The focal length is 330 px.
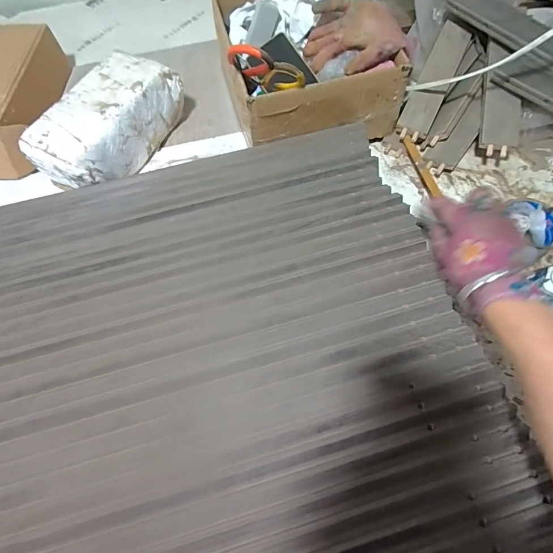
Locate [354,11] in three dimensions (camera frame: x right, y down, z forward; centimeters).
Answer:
(11.6, -39.7, 49.7)

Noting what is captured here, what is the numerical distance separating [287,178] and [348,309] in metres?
0.208

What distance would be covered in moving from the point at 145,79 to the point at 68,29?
0.447 meters

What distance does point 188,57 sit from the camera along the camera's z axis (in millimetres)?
700

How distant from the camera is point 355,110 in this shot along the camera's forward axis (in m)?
0.505

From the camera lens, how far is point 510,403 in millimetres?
344

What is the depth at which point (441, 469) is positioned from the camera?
0.322 m

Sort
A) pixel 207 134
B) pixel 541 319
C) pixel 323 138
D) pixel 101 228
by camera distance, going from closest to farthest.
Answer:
pixel 541 319 → pixel 101 228 → pixel 323 138 → pixel 207 134

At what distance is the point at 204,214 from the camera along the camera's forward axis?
1.482ft

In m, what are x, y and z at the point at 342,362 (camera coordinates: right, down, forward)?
(0.073, 0.095, 0.367)

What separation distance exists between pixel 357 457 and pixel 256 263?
24.0 centimetres

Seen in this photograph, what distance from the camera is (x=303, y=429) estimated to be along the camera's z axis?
0.340m

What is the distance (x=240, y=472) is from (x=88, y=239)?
0.342m

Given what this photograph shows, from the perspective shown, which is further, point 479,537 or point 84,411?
point 84,411

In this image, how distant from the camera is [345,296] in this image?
15.65 inches

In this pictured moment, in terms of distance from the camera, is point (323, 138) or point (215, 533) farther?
point (323, 138)

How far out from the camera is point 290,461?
327 mm

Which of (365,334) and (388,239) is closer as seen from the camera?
(365,334)

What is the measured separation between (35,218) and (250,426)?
40.4cm

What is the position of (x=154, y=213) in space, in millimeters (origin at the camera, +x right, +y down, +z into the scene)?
(-167, -87, 457)

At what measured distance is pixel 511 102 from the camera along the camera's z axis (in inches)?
21.12

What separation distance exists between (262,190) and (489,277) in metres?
0.293

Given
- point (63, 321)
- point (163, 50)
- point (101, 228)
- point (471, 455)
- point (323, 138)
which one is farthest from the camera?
point (163, 50)
